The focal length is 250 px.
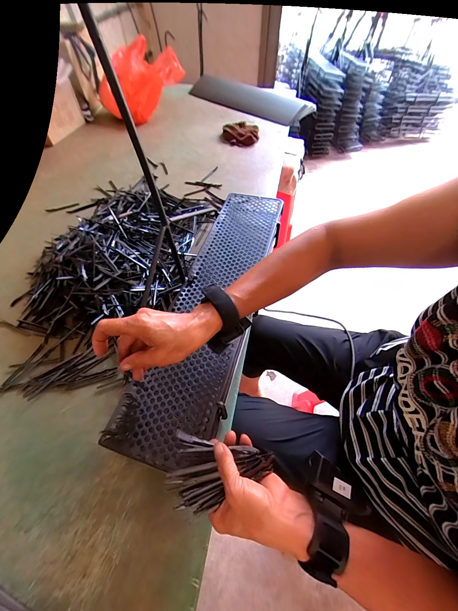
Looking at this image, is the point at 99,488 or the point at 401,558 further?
the point at 99,488

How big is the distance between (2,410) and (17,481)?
0.131 metres

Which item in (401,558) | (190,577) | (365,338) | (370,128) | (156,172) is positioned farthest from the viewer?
(370,128)

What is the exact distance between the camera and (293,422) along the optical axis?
0.477m

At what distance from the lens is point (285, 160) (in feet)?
3.322

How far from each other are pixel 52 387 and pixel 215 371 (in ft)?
1.052

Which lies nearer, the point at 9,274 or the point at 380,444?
the point at 380,444

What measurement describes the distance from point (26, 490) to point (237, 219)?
2.077 ft

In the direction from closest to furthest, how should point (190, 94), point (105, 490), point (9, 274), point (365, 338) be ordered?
point (105, 490)
point (365, 338)
point (9, 274)
point (190, 94)

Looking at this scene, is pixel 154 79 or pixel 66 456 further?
pixel 154 79

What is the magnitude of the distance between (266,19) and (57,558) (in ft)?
6.205

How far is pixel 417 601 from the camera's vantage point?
8.43 inches

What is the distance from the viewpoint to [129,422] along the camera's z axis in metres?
0.349

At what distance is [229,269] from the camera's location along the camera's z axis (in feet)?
1.649

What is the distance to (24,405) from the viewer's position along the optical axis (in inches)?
17.65

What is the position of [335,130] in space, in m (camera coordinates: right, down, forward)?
(0.702, -1.159, 1.629)

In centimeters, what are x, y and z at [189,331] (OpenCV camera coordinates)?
(-4.7, 3.0, 28.9)

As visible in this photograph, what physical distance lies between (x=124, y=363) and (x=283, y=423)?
32.9cm

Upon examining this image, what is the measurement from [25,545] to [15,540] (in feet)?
0.060

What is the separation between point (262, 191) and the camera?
0.777m

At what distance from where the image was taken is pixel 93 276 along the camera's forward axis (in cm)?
49.3

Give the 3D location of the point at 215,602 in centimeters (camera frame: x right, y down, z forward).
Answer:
(-3.9, 85.0, 70.6)

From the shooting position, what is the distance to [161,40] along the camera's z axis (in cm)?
127.9
